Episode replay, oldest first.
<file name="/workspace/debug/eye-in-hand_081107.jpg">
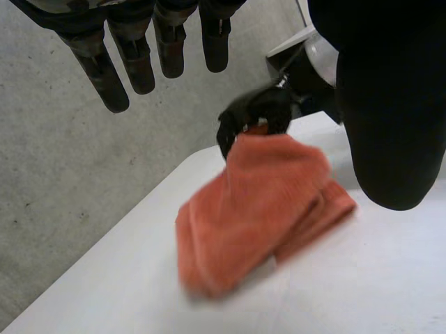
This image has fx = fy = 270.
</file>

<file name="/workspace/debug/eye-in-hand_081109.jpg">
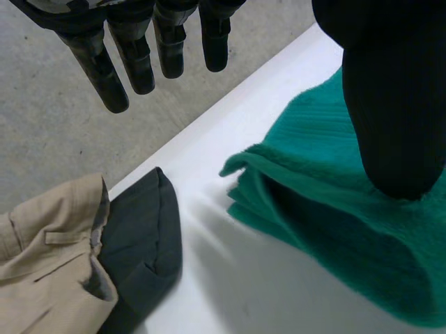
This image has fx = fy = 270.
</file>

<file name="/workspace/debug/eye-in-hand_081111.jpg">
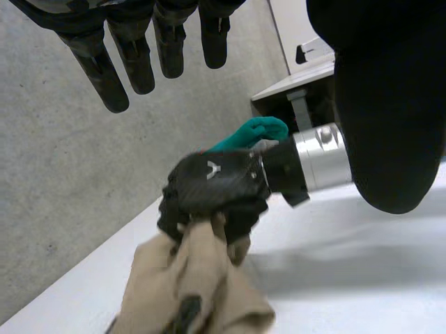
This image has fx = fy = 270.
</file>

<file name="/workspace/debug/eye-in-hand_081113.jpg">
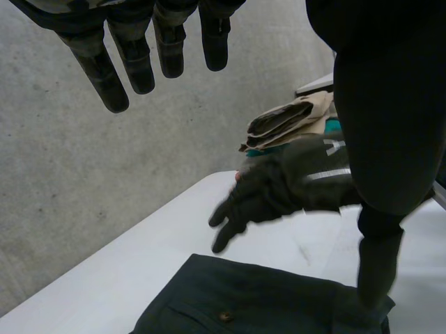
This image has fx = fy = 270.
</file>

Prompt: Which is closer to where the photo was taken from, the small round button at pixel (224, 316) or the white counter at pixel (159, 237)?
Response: small round button

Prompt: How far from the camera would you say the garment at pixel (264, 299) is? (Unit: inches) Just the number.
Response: 13

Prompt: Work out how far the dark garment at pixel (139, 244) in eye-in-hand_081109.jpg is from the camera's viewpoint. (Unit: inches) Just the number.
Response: 11

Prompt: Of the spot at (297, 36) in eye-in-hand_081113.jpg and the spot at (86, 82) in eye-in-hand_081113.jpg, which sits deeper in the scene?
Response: spot at (297, 36) in eye-in-hand_081113.jpg

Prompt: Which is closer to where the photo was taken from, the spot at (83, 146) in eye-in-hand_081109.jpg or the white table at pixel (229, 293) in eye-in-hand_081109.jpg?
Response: white table at pixel (229, 293) in eye-in-hand_081109.jpg

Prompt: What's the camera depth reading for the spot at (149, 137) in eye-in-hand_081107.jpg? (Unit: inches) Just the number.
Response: 34

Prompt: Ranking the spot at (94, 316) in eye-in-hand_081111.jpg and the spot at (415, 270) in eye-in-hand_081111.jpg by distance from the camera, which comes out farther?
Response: spot at (94, 316) in eye-in-hand_081111.jpg

